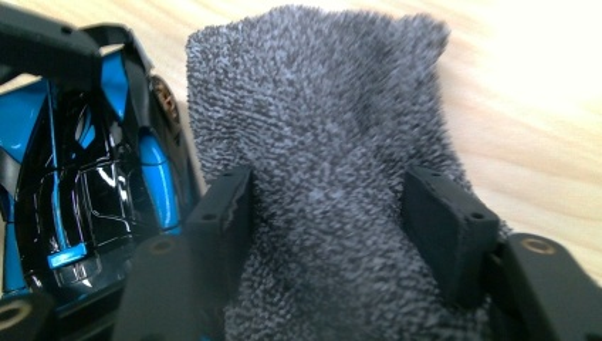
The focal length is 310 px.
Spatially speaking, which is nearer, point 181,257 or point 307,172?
point 181,257

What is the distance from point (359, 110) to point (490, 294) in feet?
0.211

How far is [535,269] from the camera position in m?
0.057

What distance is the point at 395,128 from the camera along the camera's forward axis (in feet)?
0.331

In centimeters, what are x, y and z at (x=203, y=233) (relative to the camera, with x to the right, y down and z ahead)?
(-2.1, 1.4, 6.6)

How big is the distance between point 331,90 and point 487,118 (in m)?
0.069

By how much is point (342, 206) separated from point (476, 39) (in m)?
0.105

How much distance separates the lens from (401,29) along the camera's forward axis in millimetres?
111

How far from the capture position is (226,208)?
0.240ft

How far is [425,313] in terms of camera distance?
0.249 feet

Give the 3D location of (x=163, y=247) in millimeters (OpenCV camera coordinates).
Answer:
(-28, 16, 64)

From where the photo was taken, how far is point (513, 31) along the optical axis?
0.136m

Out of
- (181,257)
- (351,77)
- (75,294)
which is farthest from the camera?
(351,77)

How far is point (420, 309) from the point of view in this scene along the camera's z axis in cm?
7.7

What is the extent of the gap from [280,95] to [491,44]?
101 mm

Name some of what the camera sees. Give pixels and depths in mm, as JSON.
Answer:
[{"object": "sock", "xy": [320, 142], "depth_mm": 100}, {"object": "car", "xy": [91, 176], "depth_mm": 100}]

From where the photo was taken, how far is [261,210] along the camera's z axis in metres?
0.099
